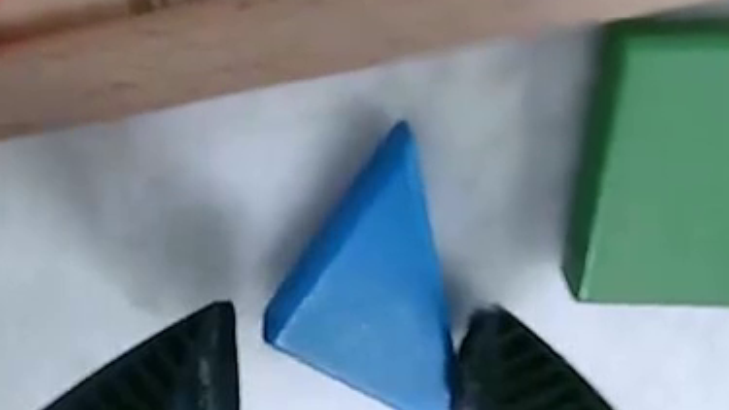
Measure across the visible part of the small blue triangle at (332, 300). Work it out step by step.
Real size ≈ 2.4 cm
Edges: (264, 313), (442, 280)
Size in the image = √((442 − 264)² + (313 − 280)²) = 181 px
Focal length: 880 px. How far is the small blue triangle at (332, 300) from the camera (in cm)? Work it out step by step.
Depth = focal length × real size ÷ size in the image = 880 × 2.4 ÷ 181 = 11.7 cm
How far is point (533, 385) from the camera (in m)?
0.105
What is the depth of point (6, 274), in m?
0.126
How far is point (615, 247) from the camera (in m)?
0.113
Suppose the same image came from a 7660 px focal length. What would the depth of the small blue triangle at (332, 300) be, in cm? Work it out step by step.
Depth = focal length × real size ÷ size in the image = 7660 × 2.4 ÷ 181 = 101.6 cm
